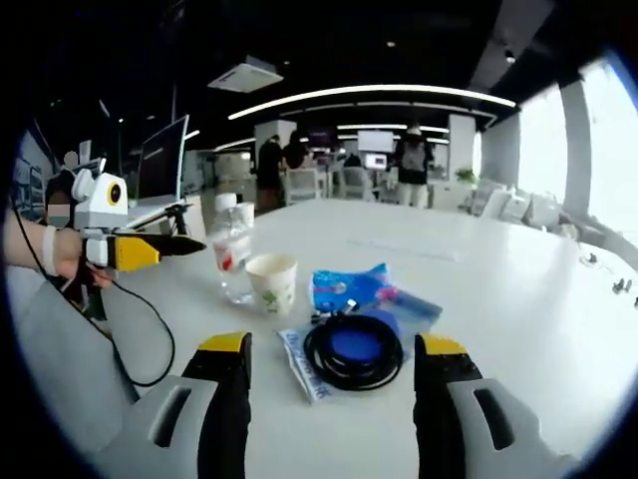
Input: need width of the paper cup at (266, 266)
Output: 2.3 inches
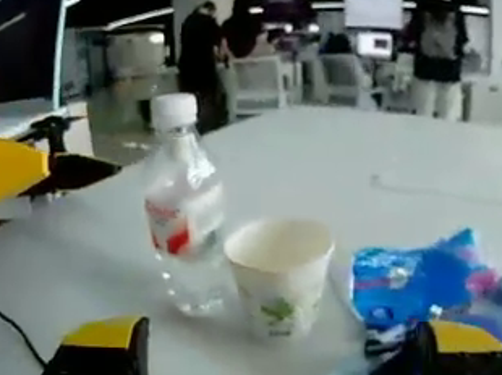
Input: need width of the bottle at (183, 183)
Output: 2.2 inches
